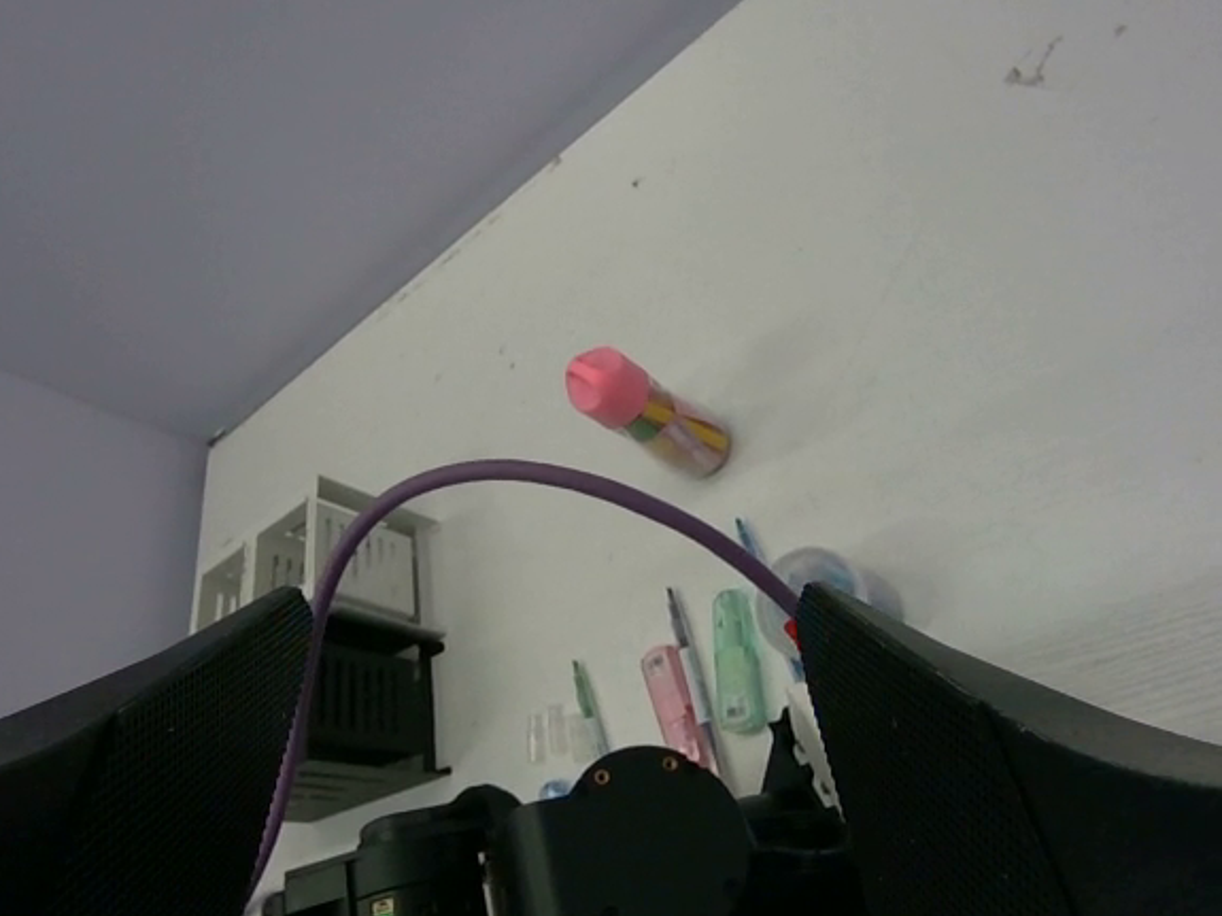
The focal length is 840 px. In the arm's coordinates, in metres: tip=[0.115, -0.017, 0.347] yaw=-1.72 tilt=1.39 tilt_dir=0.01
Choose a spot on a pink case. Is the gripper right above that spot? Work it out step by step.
Pink case: at (662, 668)
Spot straight below the gripper: (1064, 765)
Offset right in the picture ≈ -0.212 m
Offset up in the picture ≈ 0.078 m
Picture right, in the arm's axes = (cos(yaw), sin(yaw)) = (cos(-1.72), sin(-1.72)) = (-0.149, -0.989)
Picture up, in the arm's axes = (-sin(yaw), cos(yaw)) = (0.989, -0.149)
Move = offset right × picture right + offset up × picture up = -0.212 × (-0.149, -0.989) + 0.078 × (0.989, -0.149) = (0.109, 0.198) m
Goal = tip + move = (0.115, -0.017) + (0.109, 0.198) = (0.224, 0.181) m
Distance to move = √(0.109² + 0.198²) = 0.226 m
Lined up (within 0.02 m)? 0.226 ≥ 0.02, so no
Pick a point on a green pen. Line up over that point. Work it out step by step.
Green pen: at (587, 704)
Spot straight below the gripper: (1064, 765)
Offset right in the picture ≈ -0.281 m
Offset up in the picture ≈ 0.065 m
Picture right, in the arm's axes = (cos(yaw), sin(yaw)) = (cos(-1.72), sin(-1.72)) = (-0.149, -0.989)
Picture up, in the arm's axes = (-sin(yaw), cos(yaw)) = (0.989, -0.149)
Move = offset right × picture right + offset up × picture up = -0.281 × (-0.149, -0.989) + 0.065 × (0.989, -0.149) = (0.106, 0.268) m
Goal = tip + move = (0.115, -0.017) + (0.106, 0.268) = (0.221, 0.251) m
Distance to move = √(0.106² + 0.268²) = 0.288 m
Lined up before the move (within 0.02 m)? 0.288 ≥ 0.02, so no
